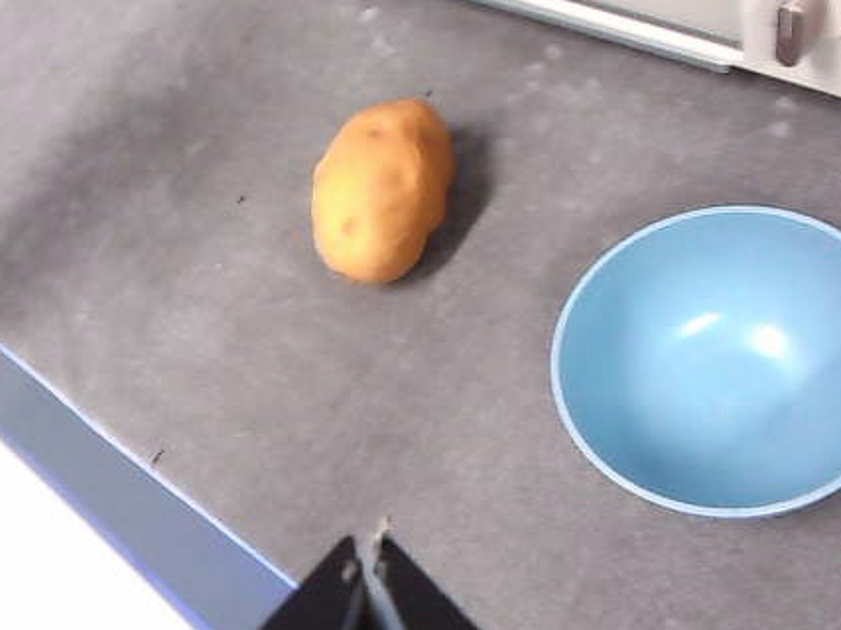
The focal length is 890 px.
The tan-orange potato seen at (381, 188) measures 7 cm across.
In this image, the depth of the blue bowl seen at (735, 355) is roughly 37 cm.
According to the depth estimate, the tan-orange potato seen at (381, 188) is 42 cm from the camera.
